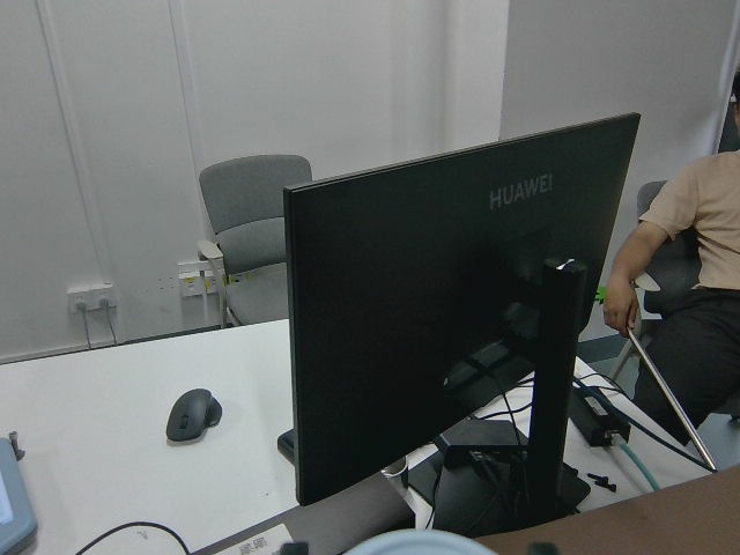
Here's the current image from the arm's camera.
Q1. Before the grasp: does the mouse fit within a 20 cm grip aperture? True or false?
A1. true

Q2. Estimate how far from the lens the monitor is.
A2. 48.9 cm

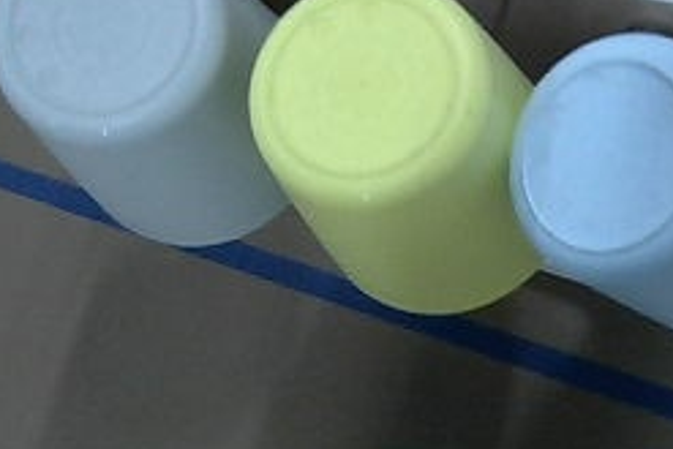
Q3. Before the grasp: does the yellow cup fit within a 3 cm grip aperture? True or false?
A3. false

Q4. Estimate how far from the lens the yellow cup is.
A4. 27.9 cm

